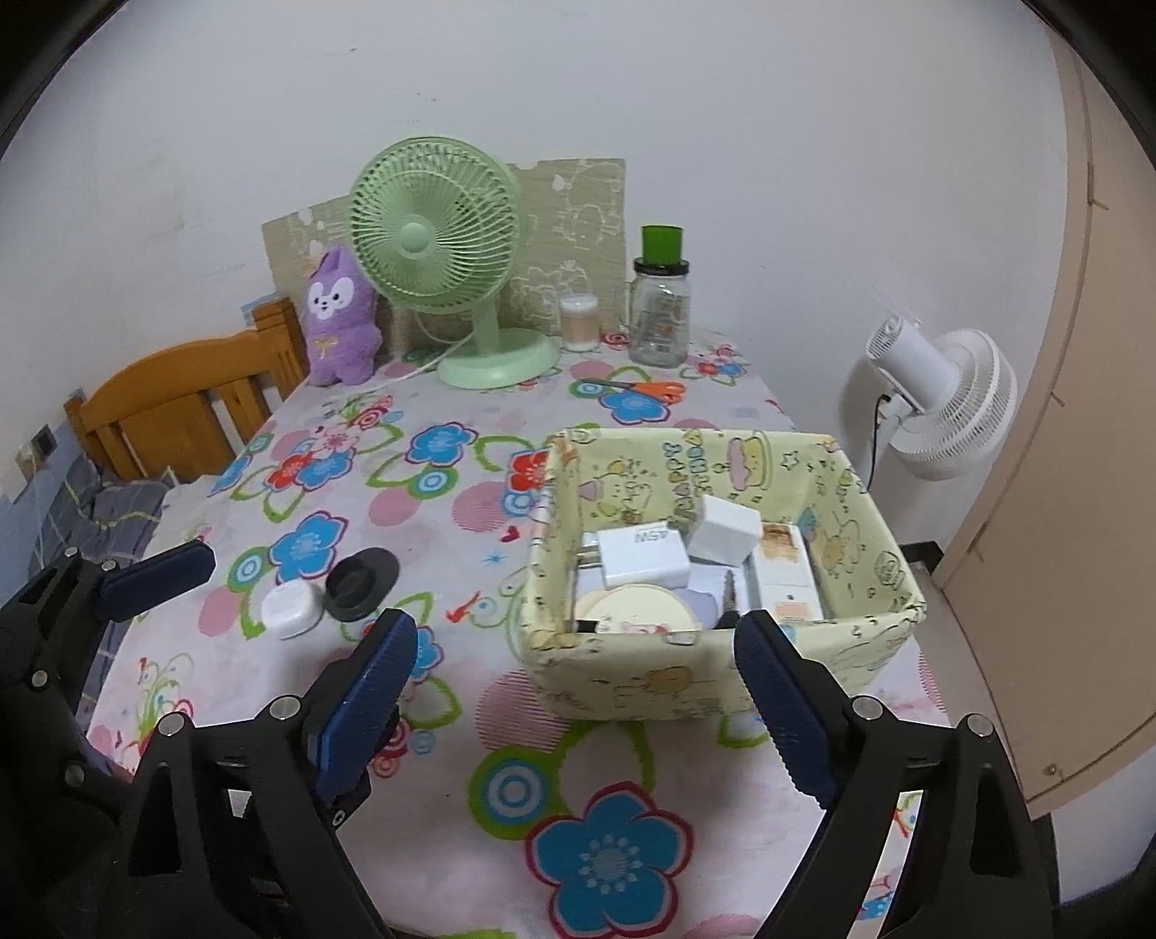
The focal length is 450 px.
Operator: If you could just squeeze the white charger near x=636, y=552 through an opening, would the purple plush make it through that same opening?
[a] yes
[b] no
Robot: [b] no
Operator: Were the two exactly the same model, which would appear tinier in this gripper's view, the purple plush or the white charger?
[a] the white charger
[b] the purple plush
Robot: [b] the purple plush
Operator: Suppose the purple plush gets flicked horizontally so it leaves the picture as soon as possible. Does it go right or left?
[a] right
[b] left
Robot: [b] left
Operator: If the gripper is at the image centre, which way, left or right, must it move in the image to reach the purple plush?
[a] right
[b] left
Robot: [b] left
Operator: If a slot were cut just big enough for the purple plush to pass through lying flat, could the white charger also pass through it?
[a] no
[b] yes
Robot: [b] yes
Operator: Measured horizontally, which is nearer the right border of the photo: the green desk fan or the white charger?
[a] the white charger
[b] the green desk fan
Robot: [a] the white charger
